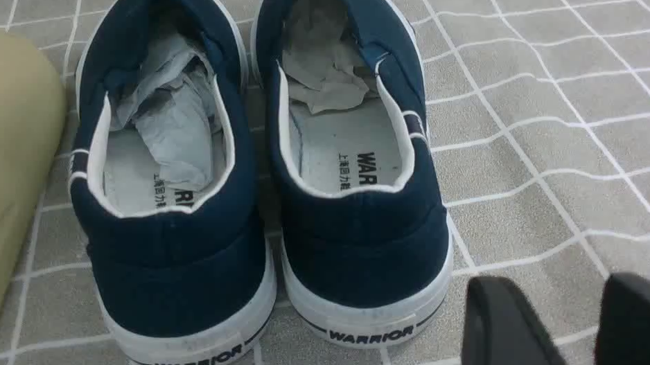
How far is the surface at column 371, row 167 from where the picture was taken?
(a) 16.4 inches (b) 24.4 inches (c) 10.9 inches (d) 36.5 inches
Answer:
c
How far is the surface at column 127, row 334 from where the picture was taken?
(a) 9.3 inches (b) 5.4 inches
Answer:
a
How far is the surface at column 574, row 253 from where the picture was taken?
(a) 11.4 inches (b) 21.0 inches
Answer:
a
